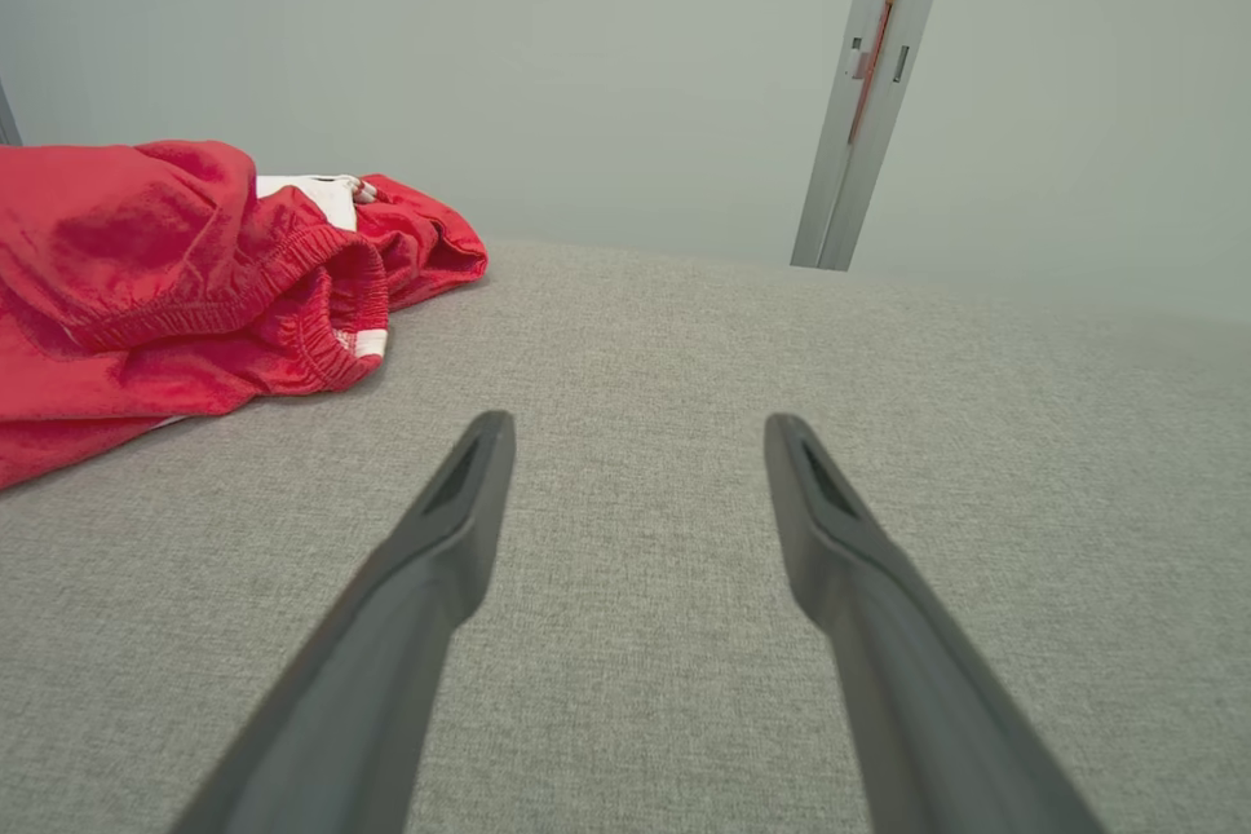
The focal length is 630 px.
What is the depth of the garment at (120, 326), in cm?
26.0
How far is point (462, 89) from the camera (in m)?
0.69
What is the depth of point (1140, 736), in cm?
19.0
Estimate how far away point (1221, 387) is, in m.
0.36
